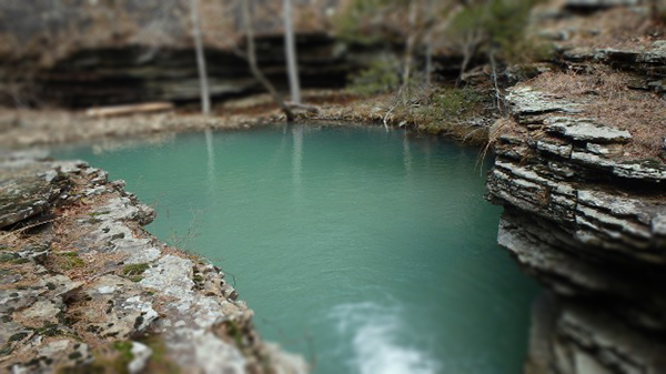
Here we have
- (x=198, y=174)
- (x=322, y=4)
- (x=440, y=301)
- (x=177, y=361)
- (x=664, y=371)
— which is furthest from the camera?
(x=322, y=4)

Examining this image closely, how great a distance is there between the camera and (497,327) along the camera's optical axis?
4055 millimetres

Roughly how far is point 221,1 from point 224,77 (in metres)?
4.72

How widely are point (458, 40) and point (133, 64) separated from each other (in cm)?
1710

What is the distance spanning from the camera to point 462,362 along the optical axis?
12.5ft

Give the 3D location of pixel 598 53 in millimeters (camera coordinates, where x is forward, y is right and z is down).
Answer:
(8367, 5944, -2978)

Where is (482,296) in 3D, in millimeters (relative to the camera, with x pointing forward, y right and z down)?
(4711, 1879, 1383)

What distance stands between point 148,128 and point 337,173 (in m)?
12.2

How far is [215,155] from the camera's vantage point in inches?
458

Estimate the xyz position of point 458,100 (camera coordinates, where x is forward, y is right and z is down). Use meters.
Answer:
(8.34, 2.81, -1.93)

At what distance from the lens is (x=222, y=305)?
5309 millimetres

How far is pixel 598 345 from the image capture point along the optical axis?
114 inches

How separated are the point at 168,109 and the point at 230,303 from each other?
18511mm

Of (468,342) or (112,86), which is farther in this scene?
(112,86)

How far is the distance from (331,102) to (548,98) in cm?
770

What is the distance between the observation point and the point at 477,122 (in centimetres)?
793

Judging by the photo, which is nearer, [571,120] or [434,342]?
[434,342]

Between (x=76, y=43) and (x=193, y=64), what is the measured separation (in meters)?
6.24

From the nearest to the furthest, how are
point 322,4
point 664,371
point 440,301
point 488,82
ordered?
point 664,371 < point 440,301 < point 488,82 < point 322,4

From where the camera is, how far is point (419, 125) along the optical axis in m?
8.81

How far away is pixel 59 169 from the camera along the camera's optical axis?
9.86m

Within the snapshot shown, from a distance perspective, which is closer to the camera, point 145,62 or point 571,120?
point 571,120

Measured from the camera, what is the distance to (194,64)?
20.7 m
